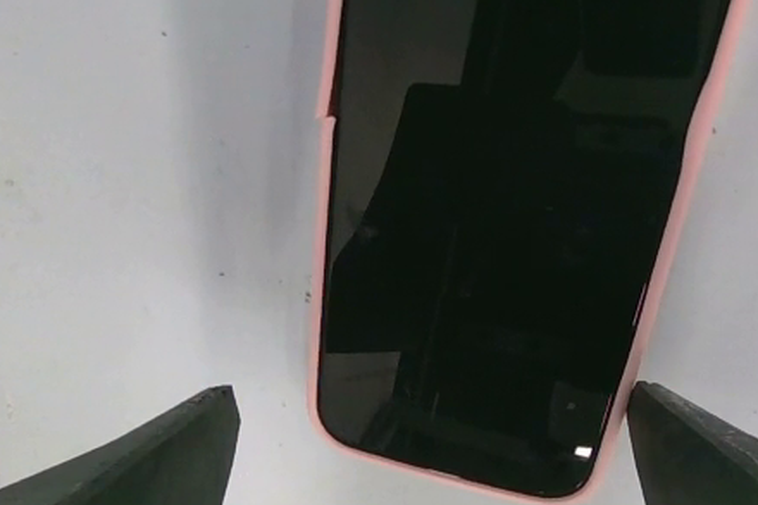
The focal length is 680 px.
Between the claim that the pink-cased phone at x=698, y=135 is further left than the pink phone at x=526, y=61 and the claim that the pink phone at x=526, y=61 is further left than the pink-cased phone at x=698, y=135, which is mistaken, the second claim or the first claim?
A. the second claim B. the first claim

B

If this photo were cut into a left photo and a right photo, which one, right or left, would the pink phone at x=526, y=61 mostly fit into?
A. left B. right

B

Which half of the picture would contain the pink-cased phone at x=698, y=135, right or left, after a flip that keeps the top and bottom edges where they are?
A. right B. left

B

